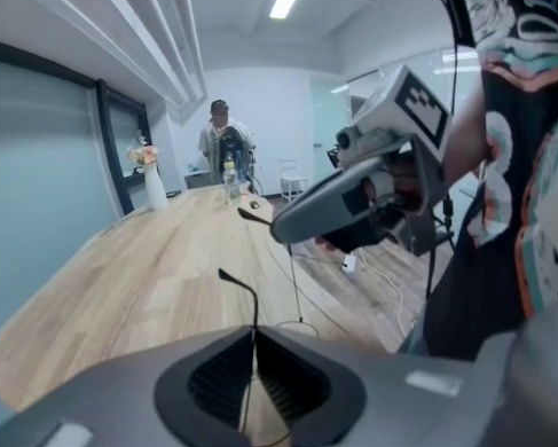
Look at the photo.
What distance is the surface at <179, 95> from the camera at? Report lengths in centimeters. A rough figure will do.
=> 216 centimeters
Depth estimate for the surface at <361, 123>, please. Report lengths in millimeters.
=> 149 millimeters
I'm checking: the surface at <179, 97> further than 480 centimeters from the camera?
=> no
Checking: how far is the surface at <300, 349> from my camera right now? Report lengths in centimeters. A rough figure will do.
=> 7 centimeters
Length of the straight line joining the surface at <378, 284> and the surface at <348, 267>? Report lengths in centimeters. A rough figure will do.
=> 28 centimeters
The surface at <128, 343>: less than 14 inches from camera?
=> yes
